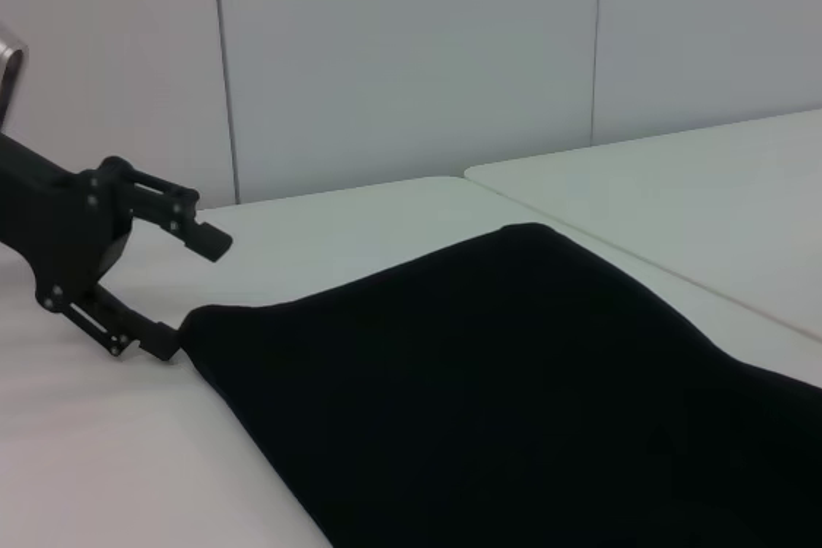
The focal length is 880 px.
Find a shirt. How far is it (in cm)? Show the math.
Position in the image: (567, 389)
Opposite edges: (210, 385), (809, 385)
Size in the image = 809 - 210 = 599 px
Actual size ≈ 30.4 cm
Depth = focal length × actual size / size in the image = 880 × 30.4 / 599 = 44.7 cm
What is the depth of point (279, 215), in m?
0.744
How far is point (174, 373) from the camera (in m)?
0.482
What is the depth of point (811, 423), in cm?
41.6
